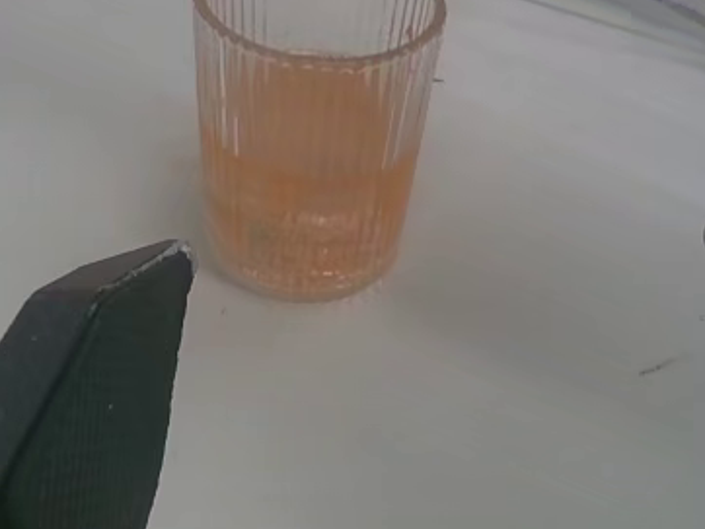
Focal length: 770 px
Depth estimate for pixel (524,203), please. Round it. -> 11 inches
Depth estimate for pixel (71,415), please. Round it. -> 3 inches
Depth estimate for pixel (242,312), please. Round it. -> 10 inches
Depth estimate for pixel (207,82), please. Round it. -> 8 inches
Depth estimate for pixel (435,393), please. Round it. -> 9 inches
